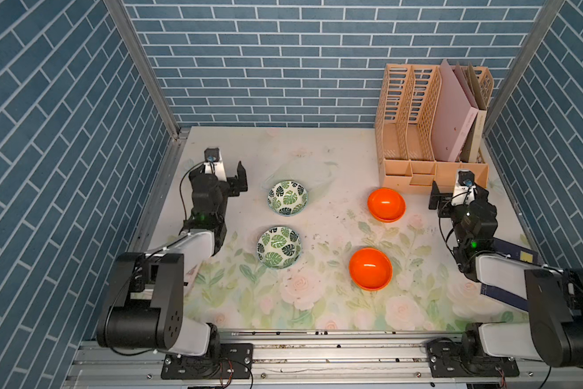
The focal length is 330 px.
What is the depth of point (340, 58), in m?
1.041
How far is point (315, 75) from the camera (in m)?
1.092
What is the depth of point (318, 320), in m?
0.814
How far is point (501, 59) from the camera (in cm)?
104.7
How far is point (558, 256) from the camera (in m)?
0.898
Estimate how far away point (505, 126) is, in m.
1.148
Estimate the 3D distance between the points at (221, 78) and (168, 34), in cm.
20.3
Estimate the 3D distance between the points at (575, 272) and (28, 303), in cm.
96.7
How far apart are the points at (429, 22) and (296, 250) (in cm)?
75.9
